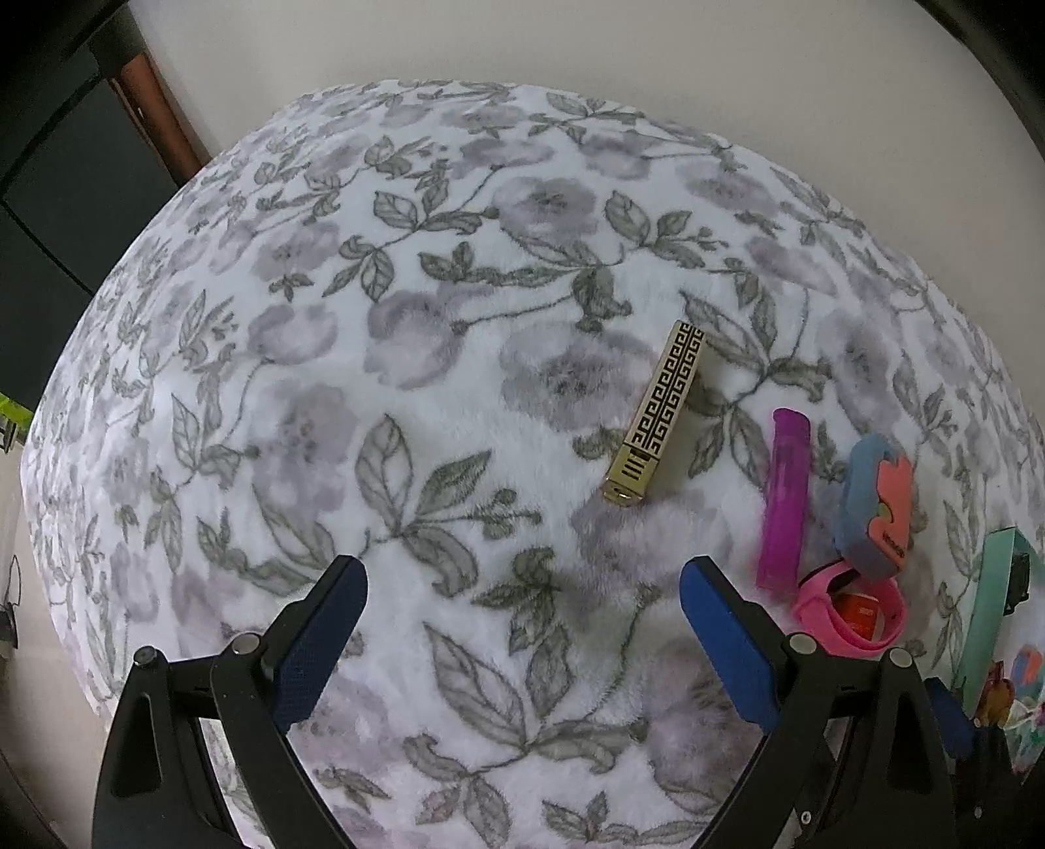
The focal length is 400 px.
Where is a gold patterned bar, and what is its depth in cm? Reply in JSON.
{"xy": [657, 424], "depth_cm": 14.2}
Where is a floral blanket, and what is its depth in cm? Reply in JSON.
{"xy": [418, 404], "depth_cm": 16.9}
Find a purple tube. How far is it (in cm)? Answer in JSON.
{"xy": [784, 497], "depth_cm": 13.9}
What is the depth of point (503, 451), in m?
0.16
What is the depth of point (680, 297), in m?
0.18
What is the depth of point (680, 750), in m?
0.12
